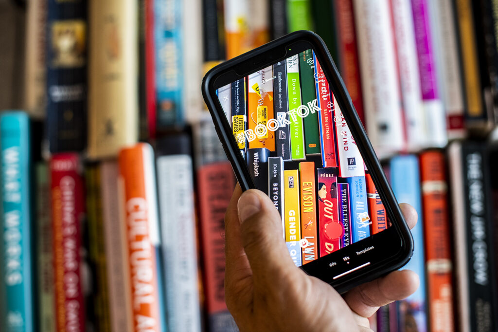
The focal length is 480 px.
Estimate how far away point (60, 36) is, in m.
0.396
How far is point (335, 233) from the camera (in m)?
0.287
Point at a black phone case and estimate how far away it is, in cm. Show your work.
Pixel: (353, 124)
Endpoints: (250, 52), (393, 269)
Apparent span = √((393 − 250)² + (269 − 52)²) = 260 px
Actual span ≈ 15.6 cm
Distance = focal length × actual span / apparent span = 480 × 15.6 / 260 = 28.8 cm
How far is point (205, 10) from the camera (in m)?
0.398
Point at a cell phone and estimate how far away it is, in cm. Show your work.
Pixel: (310, 158)
Endpoints: (248, 53), (375, 276)
Apparent span = √((375 − 248)² + (276 − 53)²) = 257 px
Actual span ≈ 15.5 cm
Distance = focal length × actual span / apparent span = 480 × 15.5 / 257 = 28.9 cm
